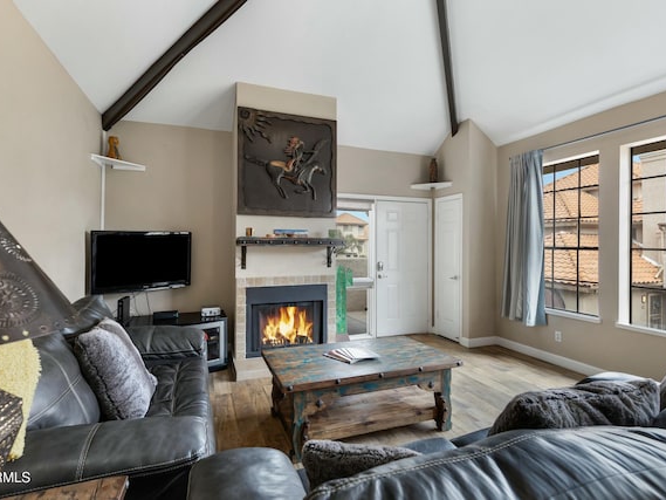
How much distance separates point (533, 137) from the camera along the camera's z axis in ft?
13.1

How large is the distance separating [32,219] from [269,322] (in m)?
2.16

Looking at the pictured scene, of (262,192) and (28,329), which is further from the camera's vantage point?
(262,192)

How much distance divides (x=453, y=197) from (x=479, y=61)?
161cm

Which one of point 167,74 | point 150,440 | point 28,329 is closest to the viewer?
point 28,329

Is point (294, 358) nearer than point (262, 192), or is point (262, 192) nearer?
point (294, 358)

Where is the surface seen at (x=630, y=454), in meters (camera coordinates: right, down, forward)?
(0.49, 0.34, 0.57)

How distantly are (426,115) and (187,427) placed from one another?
171 inches

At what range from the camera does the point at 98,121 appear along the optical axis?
3201 millimetres

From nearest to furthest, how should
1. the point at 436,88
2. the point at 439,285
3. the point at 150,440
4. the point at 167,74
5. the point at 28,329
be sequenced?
the point at 28,329
the point at 150,440
the point at 167,74
the point at 436,88
the point at 439,285

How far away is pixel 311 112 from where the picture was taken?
3.67 meters

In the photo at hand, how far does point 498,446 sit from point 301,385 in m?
1.45

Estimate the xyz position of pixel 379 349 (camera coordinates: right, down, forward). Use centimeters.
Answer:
(35, 75, 250)

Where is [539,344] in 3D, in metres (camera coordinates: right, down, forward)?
(2.38, 1.10, 3.93)

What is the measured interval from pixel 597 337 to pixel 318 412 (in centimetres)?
296

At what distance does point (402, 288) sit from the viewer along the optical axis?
4815 millimetres

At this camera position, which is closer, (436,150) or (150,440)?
(150,440)

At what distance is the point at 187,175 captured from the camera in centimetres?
374

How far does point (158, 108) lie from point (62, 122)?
4.08 ft

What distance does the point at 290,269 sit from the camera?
358 centimetres

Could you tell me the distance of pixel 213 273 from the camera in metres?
3.84

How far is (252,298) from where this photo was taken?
11.1 ft

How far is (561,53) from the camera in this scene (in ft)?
10.1
